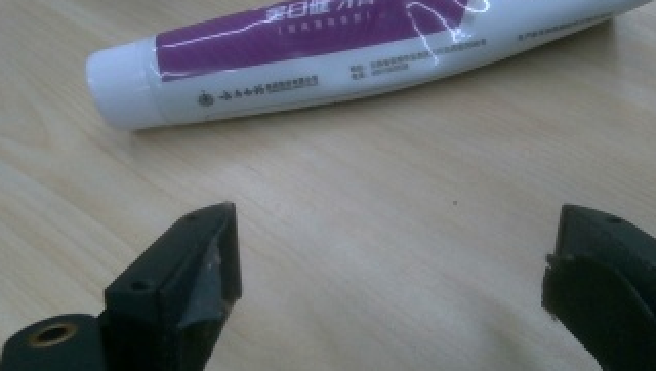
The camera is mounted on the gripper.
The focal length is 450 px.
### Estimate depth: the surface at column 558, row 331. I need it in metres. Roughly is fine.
0.12 m.

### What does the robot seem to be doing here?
Reaching to pick something up

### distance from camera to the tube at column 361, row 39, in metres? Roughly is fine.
0.15 m.

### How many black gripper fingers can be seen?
Two

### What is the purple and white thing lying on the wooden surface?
A tube of toothpaste

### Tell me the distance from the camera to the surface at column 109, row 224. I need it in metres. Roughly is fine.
0.15 m.

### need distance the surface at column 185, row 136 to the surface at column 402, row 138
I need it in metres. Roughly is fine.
0.08 m.

